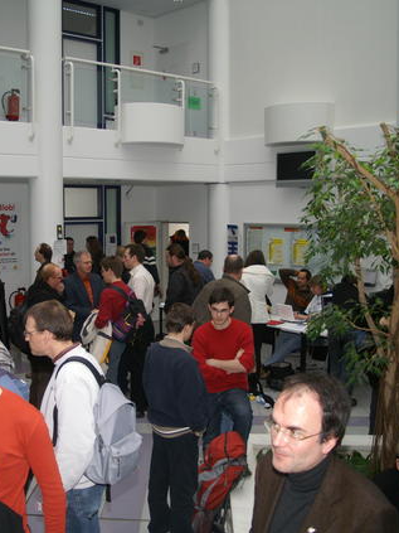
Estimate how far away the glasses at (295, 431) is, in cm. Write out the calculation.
Endpoints: (265, 422), (319, 436)
True span ≈ 14.2 cm
Span in pixels = √((319 − 265)² + (436 − 422)²) = 56 px
Focal length ≈ 600 px
Distance from the camera = focal length × true span ÷ span in pixels = 600 × 14.2 ÷ 56 = 152.1 cm
